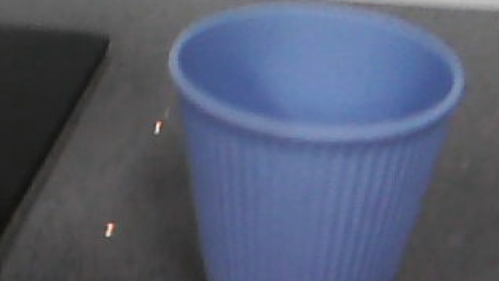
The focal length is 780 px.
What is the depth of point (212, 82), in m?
0.241
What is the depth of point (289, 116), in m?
0.261
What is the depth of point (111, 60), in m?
0.446
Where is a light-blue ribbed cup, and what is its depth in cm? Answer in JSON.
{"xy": [318, 106], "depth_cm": 26.1}
